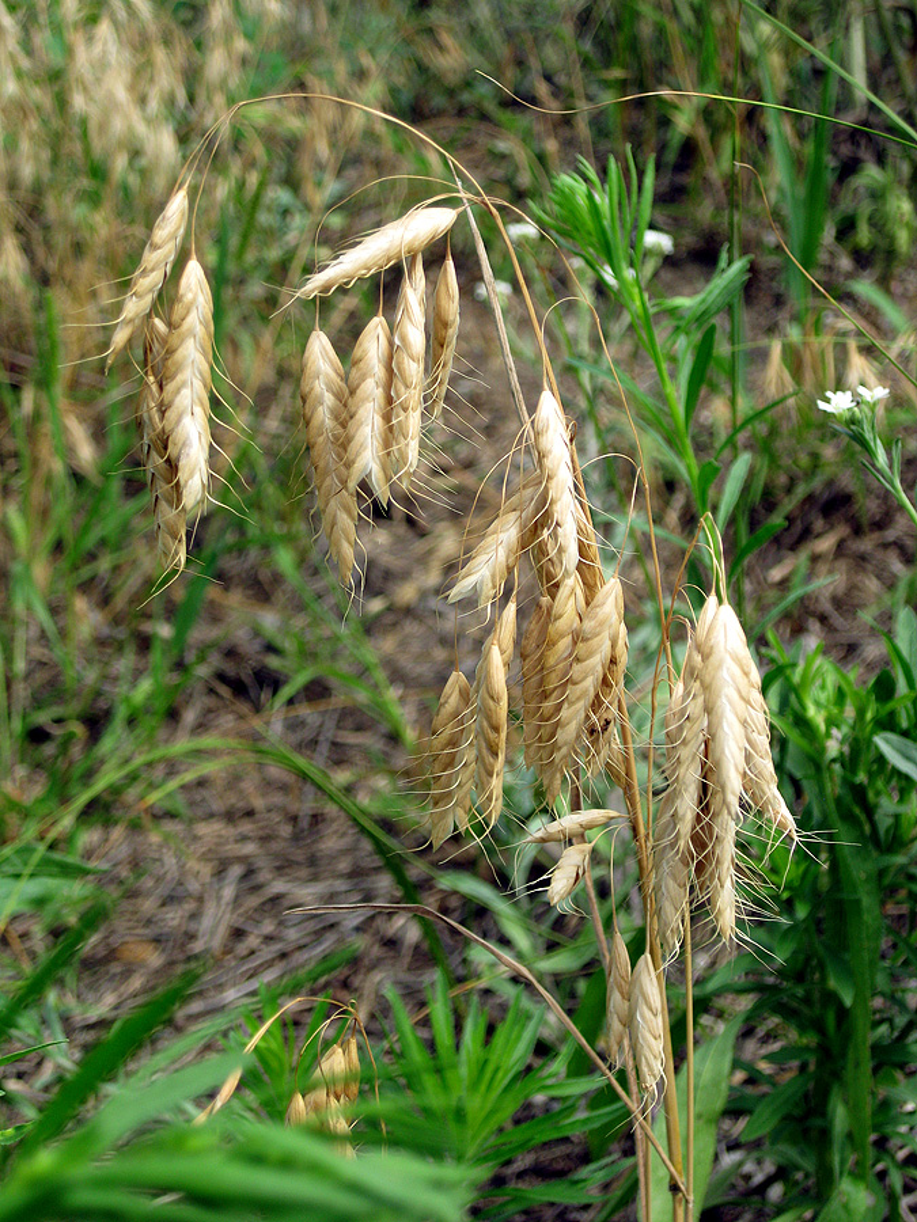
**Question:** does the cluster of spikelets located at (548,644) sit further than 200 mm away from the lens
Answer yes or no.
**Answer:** no

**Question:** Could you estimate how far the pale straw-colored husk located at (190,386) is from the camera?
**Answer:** 116 mm

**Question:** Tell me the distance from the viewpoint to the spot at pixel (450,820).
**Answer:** 118 mm

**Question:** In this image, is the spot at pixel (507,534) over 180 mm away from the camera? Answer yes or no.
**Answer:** no

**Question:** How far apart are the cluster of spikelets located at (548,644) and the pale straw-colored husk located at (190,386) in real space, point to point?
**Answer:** 36 mm

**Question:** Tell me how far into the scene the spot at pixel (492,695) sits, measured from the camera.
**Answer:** 113 mm

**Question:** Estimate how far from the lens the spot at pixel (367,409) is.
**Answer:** 115 mm

